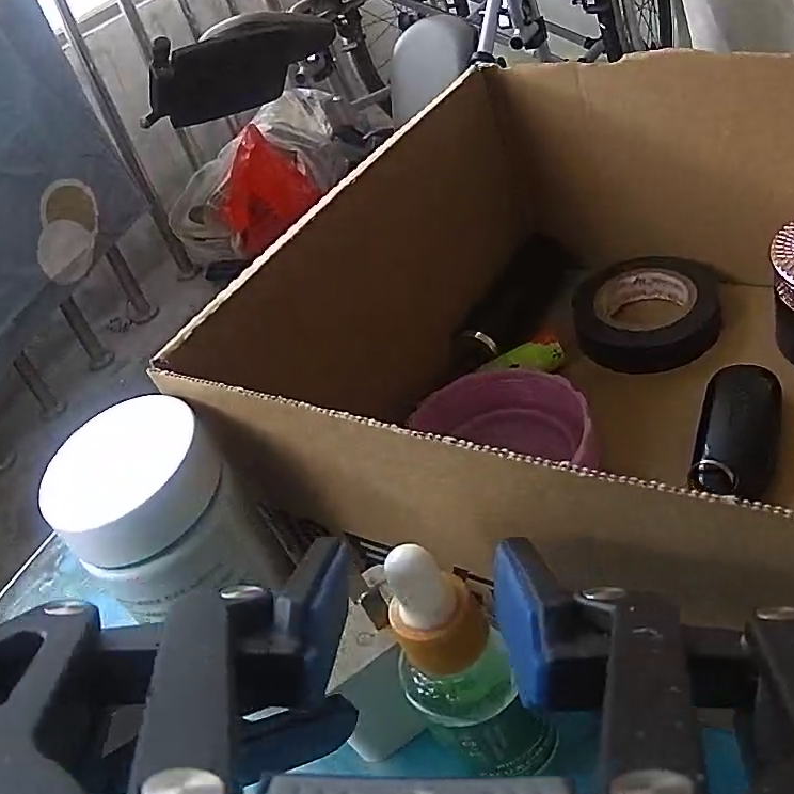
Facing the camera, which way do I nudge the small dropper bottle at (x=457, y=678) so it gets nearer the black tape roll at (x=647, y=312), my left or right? left
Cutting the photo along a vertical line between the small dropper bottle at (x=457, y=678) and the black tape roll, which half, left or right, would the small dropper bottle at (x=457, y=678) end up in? left
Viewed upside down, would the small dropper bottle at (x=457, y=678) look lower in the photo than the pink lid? no
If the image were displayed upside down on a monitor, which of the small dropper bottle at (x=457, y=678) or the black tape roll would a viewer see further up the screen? the small dropper bottle
